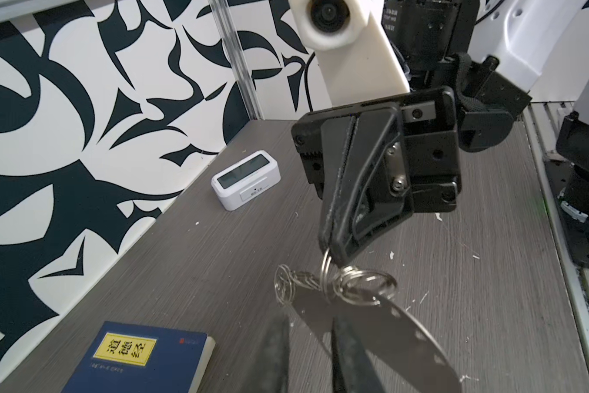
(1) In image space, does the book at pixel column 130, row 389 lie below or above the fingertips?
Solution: below
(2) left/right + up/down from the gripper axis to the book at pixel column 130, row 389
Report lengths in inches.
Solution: left: 8.6, down: 12.0
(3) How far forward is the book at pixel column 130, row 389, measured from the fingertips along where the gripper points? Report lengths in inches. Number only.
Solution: 5.9
